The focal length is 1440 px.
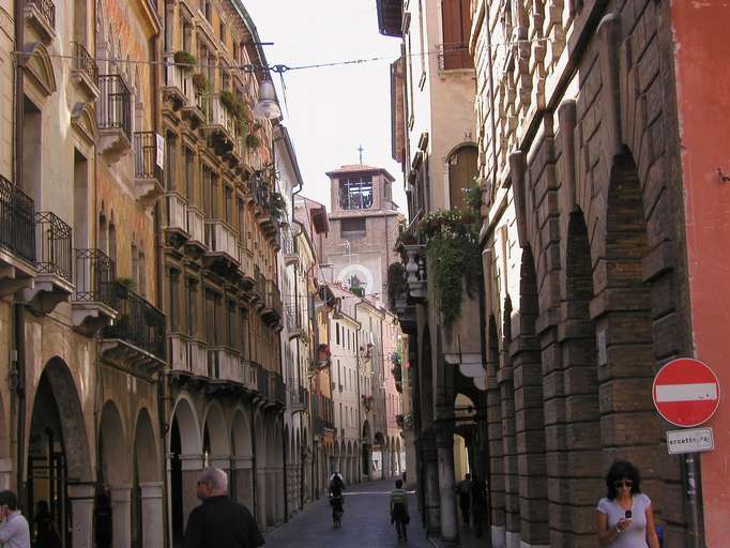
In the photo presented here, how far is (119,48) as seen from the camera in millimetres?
27703

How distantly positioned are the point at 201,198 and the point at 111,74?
11522 millimetres

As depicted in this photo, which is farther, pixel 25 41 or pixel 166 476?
pixel 166 476

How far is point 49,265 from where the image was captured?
62.9 feet

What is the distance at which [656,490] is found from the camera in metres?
14.7

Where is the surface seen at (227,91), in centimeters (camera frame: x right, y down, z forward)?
(-388, -515, 4062)

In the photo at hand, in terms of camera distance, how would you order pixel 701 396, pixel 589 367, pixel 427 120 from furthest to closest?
pixel 427 120 > pixel 589 367 > pixel 701 396

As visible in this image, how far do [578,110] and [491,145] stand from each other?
961cm

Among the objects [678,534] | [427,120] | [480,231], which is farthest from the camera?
[427,120]

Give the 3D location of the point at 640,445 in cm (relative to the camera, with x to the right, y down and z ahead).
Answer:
(281, 175, 1465)

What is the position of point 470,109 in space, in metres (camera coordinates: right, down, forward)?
(2.46, -3.84, 33.59)

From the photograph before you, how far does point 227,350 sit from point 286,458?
704 inches

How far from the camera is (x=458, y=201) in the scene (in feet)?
111

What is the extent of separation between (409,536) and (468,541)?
16.9 feet

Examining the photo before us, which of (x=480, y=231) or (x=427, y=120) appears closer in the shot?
(x=480, y=231)

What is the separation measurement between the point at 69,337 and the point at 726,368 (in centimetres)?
1280

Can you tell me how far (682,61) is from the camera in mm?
11227

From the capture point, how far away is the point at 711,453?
436 inches

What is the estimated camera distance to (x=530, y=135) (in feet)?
63.4

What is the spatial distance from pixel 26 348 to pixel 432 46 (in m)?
17.5

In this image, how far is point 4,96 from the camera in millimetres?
17875

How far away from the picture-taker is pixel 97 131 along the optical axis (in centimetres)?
2412
